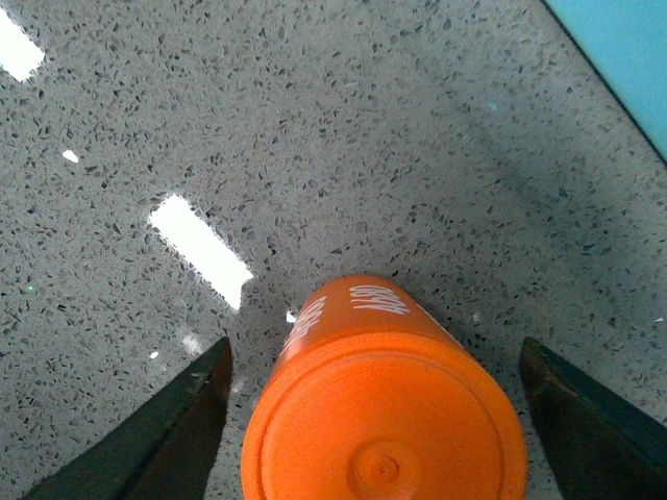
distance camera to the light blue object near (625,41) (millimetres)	115
